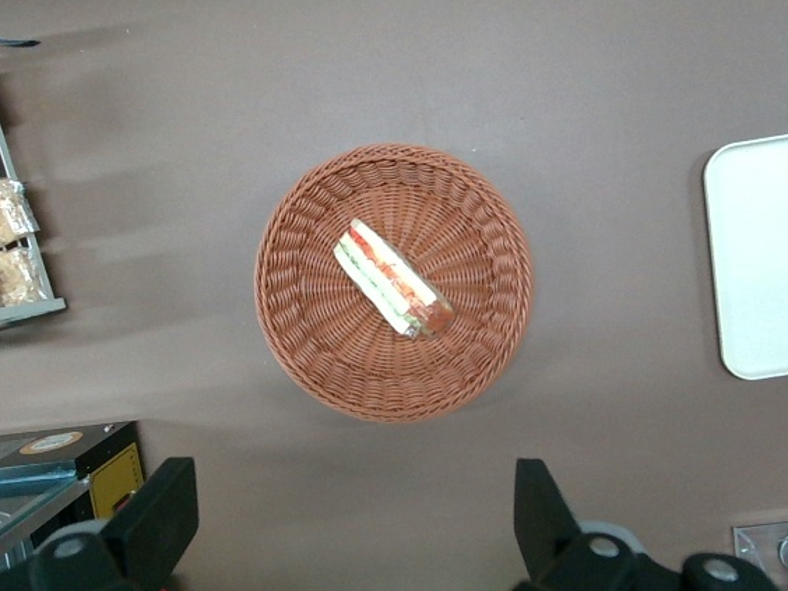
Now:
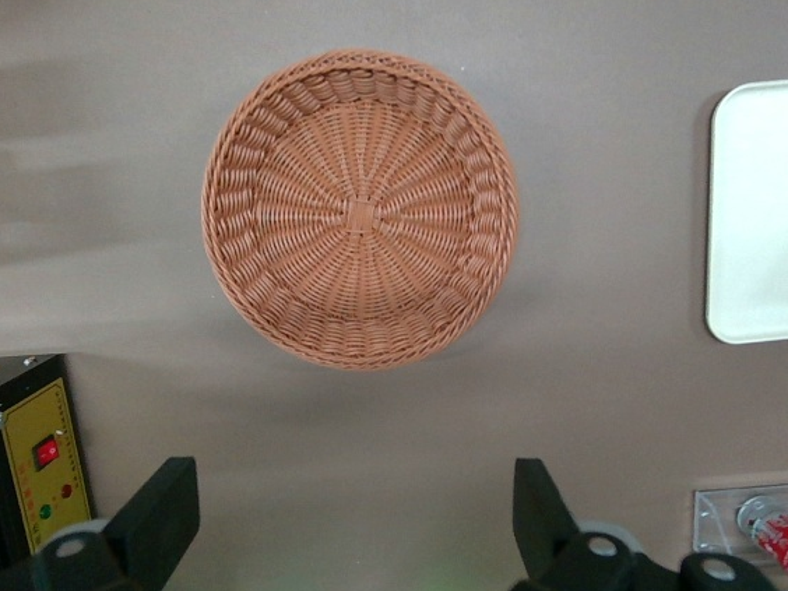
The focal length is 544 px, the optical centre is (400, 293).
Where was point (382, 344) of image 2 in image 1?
[418, 397]
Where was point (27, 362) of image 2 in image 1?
[106, 429]
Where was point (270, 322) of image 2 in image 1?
[317, 382]
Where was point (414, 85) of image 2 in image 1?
[432, 169]
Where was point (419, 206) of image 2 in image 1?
[444, 271]
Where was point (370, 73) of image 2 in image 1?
[394, 162]
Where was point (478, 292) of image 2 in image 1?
[502, 345]
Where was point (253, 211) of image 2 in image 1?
[298, 285]
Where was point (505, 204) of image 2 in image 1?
[519, 265]
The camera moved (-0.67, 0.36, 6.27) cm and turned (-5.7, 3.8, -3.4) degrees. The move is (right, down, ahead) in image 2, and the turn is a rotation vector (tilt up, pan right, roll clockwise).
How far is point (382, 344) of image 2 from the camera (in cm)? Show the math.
Match in image 1: (418, 397)
Lens distortion: small
Corrected for the turn = (418, 397) rotated by (5.7, -3.8, 3.4) degrees = (377, 342)
Disparity in x = 377 - 382 = -5 px, too small to triangulate
Depth by eye ≈ 54.3 cm
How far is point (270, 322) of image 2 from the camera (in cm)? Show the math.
Match in image 1: (317, 382)
Lens distortion: small
Corrected for the turn = (317, 382) rotated by (5.7, -3.8, 3.4) degrees = (277, 322)
Disparity in x = 277 - 270 = 7 px, too small to triangulate
Depth by eye ≈ 52.8 cm
